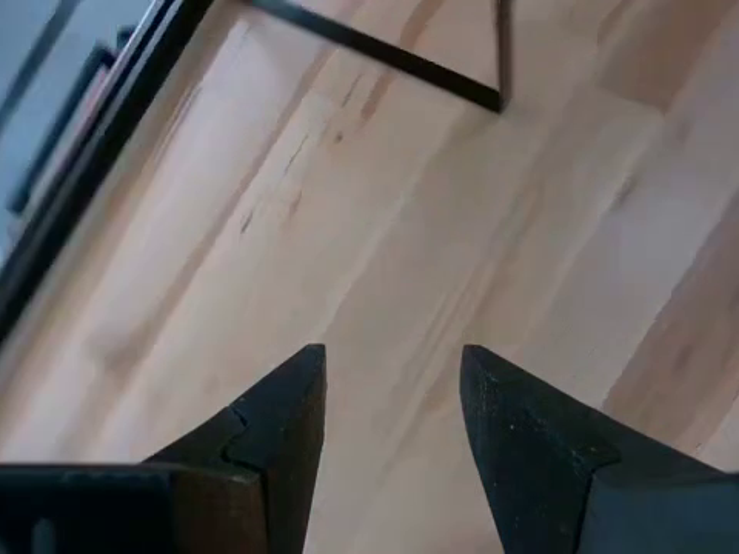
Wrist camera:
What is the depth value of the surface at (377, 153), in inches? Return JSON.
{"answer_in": 11.1}
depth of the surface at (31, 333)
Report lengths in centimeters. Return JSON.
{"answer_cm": 32.1}
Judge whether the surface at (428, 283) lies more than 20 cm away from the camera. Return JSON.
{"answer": true}
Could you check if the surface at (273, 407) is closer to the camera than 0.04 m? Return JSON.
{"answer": false}
